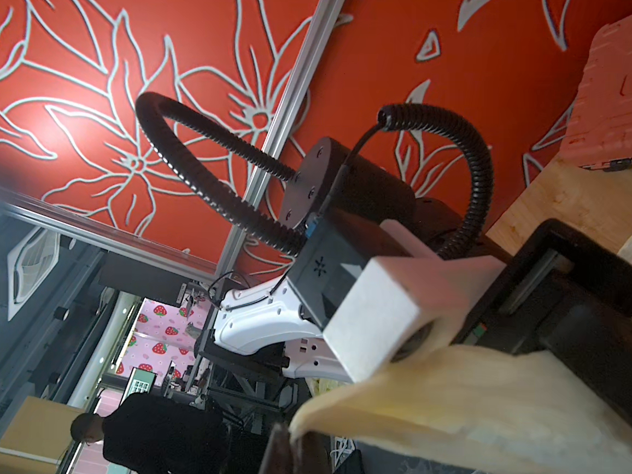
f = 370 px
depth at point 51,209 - 717 millimetres
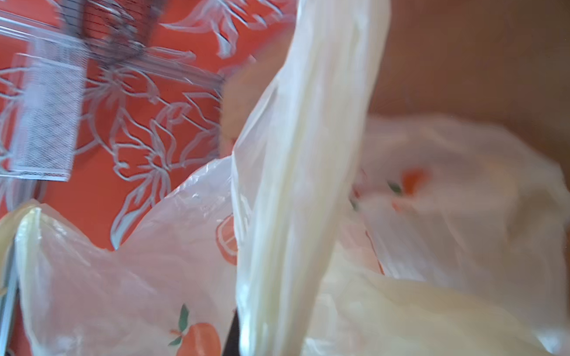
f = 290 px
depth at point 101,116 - 674 millimetres
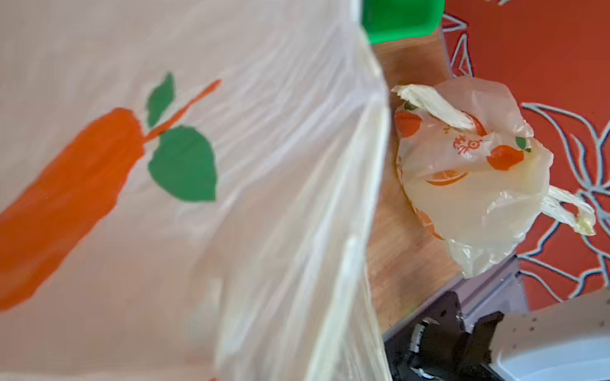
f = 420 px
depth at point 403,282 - 613 millimetres
